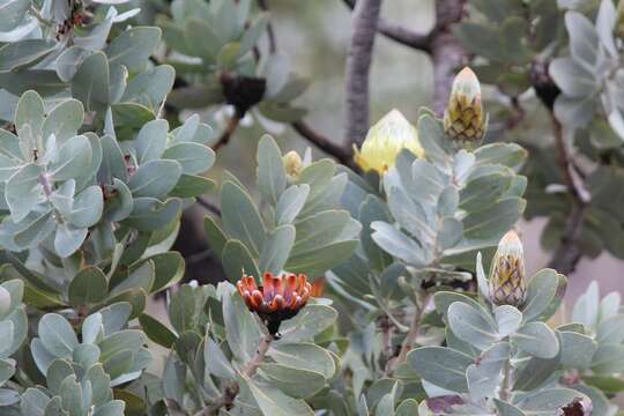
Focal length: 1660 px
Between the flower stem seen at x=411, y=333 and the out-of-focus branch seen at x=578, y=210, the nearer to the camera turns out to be the flower stem.
